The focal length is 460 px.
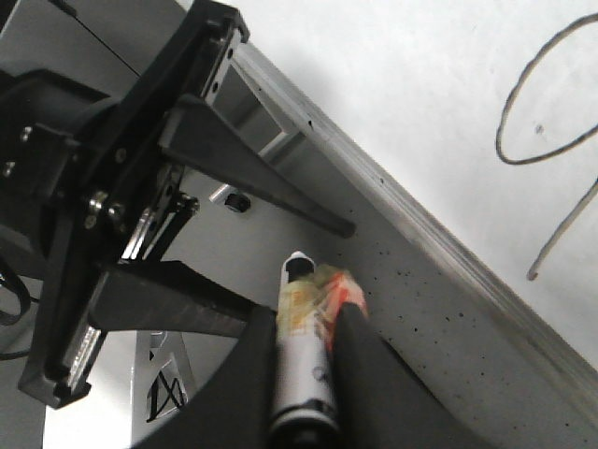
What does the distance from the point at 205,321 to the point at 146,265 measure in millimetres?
29

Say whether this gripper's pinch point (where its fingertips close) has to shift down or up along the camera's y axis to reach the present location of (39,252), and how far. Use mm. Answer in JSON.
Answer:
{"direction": "up", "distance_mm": 20}

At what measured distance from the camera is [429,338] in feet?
3.380

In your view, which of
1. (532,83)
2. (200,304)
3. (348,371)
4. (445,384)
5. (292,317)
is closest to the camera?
(348,371)

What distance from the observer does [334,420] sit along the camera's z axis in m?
0.070

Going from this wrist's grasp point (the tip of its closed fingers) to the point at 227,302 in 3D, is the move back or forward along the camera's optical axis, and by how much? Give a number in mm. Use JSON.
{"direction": "forward", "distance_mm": 37}

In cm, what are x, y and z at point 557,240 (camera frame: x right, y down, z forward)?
(10.1, 1.0, 18.3)

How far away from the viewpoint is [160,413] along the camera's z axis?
1.645 ft

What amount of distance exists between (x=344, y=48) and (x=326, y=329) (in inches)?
7.26

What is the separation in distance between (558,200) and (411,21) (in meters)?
0.098

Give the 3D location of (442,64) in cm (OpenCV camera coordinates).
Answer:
(6.0, -6.5, 19.9)

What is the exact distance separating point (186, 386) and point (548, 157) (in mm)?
472

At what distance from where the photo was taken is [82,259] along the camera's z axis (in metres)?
0.149

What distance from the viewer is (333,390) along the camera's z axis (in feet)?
0.253

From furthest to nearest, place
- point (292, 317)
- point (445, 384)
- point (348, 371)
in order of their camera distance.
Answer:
point (445, 384) → point (292, 317) → point (348, 371)

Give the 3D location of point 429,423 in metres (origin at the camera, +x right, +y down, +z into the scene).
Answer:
(0.018, 0.029, 0.065)

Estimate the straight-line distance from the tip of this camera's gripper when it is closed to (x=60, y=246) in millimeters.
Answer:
84

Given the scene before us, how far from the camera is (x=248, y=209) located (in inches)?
51.94

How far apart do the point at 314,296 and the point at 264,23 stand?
0.730 feet

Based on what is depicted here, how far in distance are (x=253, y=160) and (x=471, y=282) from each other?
0.407 feet

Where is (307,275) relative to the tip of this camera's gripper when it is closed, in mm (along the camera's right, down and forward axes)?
(1, -12, 33)

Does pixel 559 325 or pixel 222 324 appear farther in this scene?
pixel 559 325

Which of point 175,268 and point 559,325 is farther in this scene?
point 559,325

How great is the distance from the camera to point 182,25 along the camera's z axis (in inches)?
6.73

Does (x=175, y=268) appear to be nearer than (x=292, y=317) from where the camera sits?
No

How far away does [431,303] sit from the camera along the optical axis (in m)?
1.055

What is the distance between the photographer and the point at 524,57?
0.172 m
